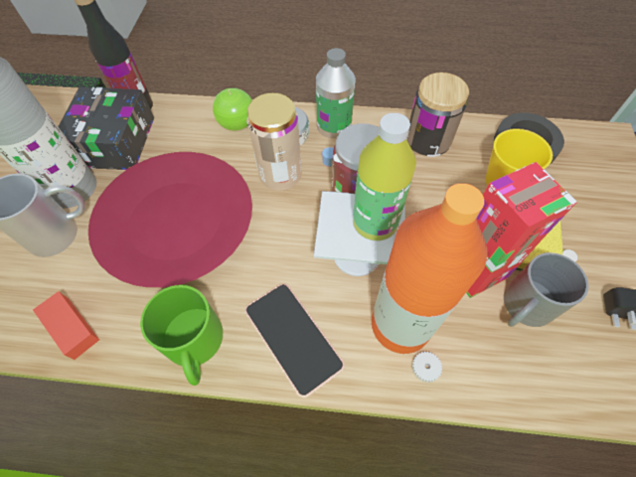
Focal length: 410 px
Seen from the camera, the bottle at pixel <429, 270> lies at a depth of 14.6 in.
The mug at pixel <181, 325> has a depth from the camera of 23.5 in.
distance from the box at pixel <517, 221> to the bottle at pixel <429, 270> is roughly 6.0 in
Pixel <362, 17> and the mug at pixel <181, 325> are 96.5 in apart.
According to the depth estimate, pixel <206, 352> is 21.7 in from the camera.
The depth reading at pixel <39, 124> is 23.1 in.
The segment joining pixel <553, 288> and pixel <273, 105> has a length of 19.3 in.
